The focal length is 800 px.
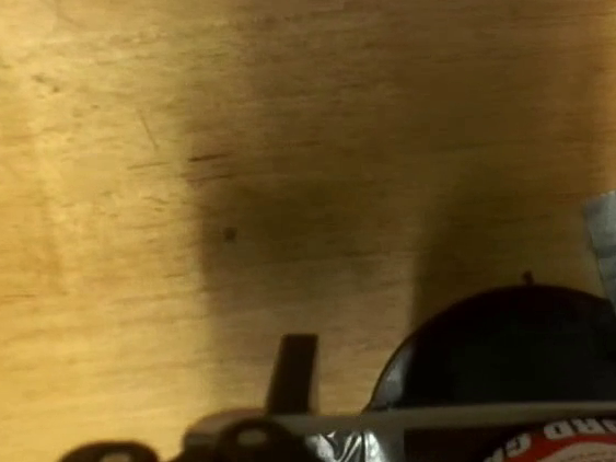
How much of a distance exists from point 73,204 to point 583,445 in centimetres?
16.3

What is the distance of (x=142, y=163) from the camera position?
247mm

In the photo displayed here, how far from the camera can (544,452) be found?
0.173 meters

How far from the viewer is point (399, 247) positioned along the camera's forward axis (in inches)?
9.77

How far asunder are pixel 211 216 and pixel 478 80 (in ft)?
0.297

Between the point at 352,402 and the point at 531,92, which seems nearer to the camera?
the point at 531,92

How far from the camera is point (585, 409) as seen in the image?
191 mm

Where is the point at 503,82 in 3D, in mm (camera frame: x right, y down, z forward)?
(59, -44, 237)

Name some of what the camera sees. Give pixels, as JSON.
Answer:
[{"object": "rubber band", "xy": [503, 415]}]

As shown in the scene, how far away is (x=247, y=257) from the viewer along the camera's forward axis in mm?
251

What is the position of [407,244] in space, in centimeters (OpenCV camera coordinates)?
(3.1, 0.4, 24.8)

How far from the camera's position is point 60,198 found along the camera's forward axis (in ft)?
0.823

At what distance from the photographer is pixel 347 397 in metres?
0.258

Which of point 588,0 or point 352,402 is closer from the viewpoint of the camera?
point 588,0

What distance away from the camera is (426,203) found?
245mm

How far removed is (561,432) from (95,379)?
15.0 cm

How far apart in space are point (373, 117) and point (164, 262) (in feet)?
0.258
